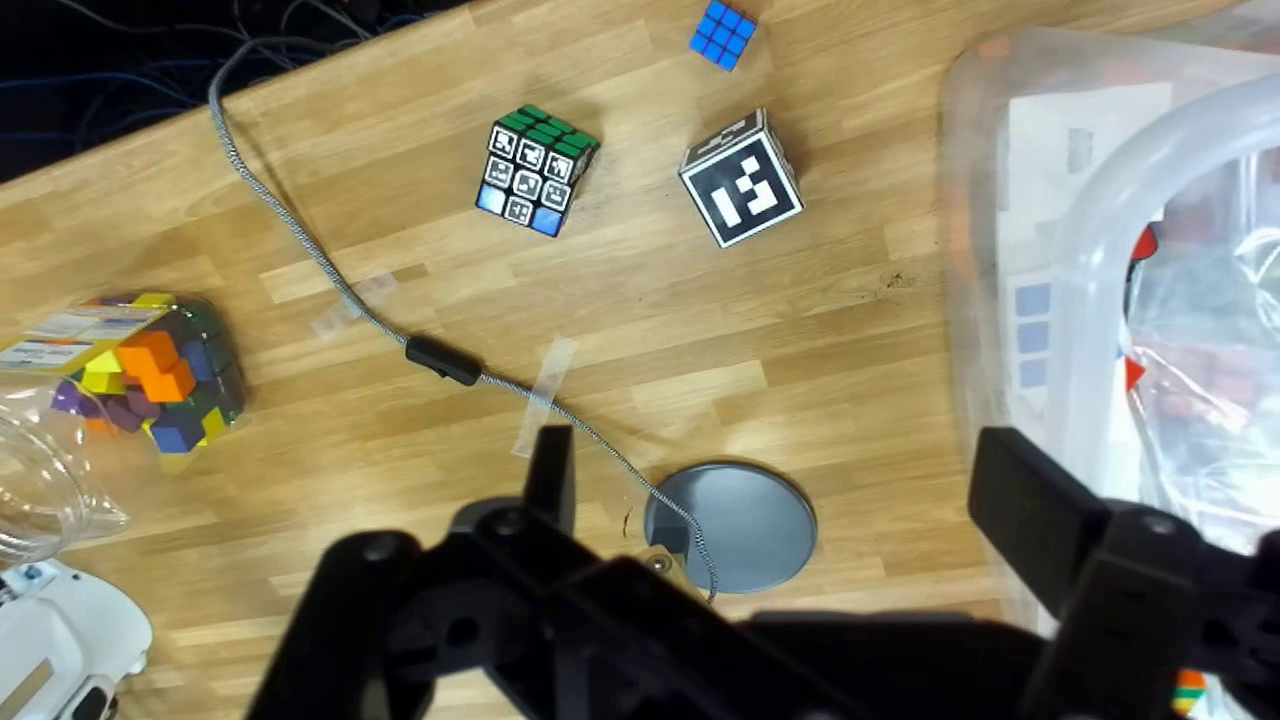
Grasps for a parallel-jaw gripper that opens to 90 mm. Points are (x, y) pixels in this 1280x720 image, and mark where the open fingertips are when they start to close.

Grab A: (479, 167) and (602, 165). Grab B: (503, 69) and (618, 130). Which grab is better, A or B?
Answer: A

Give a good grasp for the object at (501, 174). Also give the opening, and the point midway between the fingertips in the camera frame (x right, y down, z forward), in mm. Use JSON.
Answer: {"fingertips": [[482, 144], [595, 192]], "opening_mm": 77, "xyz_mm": [-65, -125, 469]}

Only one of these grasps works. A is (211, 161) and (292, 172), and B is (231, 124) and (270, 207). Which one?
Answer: A

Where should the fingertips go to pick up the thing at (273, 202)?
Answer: [[243, 192], [284, 166]]

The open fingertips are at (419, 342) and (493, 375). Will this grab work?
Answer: No

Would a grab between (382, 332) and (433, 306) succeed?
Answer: No

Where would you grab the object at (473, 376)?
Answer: [[423, 314], [459, 389]]

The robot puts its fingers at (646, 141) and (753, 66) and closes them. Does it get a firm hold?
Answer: No

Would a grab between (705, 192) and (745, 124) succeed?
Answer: No

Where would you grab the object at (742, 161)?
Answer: [[686, 204], [800, 145]]

